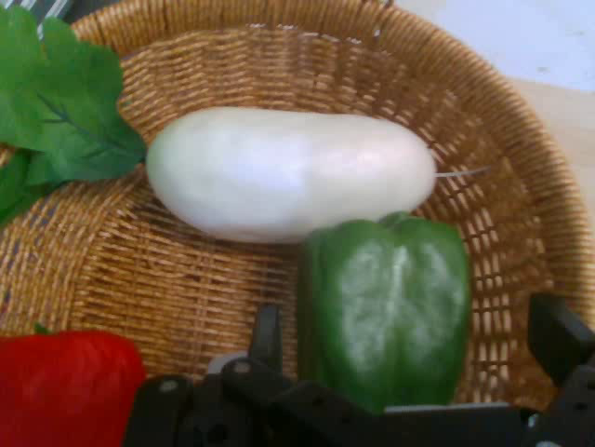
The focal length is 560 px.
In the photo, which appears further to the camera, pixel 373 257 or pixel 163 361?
pixel 163 361

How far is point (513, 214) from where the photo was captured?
235 mm

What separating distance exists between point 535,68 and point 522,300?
0.15 meters

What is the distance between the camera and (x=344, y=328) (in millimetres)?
181

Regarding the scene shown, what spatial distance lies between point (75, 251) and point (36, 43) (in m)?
0.09

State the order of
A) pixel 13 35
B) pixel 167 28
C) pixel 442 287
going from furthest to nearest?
pixel 167 28 > pixel 13 35 > pixel 442 287

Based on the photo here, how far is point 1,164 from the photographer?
9.08 inches

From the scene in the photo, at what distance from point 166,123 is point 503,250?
0.17 metres

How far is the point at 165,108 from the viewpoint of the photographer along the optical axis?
26.9cm

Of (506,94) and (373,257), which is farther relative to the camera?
(506,94)

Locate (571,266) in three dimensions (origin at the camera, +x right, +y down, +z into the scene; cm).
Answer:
(9.9, 1.6, 20.7)

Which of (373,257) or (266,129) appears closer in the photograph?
(373,257)

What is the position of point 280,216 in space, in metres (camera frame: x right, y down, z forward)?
(-0.007, -0.003, 0.227)

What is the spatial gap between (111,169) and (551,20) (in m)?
0.26

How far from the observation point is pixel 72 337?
0.20 meters

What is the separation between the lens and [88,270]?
0.866 feet

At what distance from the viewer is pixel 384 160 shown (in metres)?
0.23

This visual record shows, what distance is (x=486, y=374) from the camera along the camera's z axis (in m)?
0.24

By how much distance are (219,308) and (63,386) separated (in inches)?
3.38

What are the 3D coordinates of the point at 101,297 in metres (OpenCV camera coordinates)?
(-0.091, 0.035, 0.262)

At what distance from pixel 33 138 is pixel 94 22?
53 millimetres

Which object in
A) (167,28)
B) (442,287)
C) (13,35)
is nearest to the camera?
(442,287)

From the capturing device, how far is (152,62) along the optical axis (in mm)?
253
